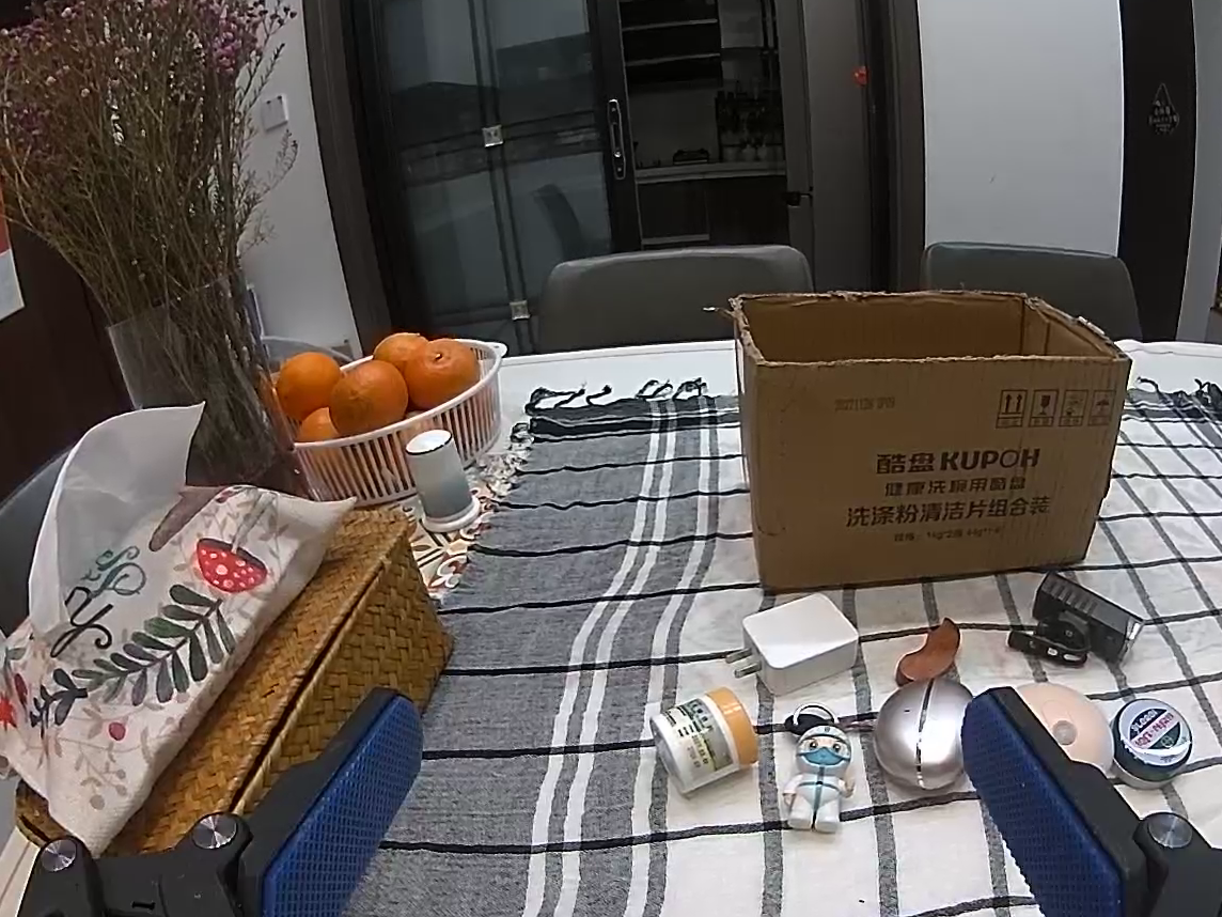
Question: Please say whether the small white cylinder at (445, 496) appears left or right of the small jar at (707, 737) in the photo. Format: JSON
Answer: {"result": "left"}

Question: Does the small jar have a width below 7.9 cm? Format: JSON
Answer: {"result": true}

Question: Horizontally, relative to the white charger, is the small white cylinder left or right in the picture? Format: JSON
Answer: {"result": "left"}

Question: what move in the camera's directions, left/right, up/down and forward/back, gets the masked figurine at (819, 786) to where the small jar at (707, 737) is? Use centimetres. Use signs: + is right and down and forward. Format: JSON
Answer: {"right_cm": -5.0, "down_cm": -2.2, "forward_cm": 0.8}

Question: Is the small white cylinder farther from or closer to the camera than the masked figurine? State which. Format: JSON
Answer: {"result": "farther"}

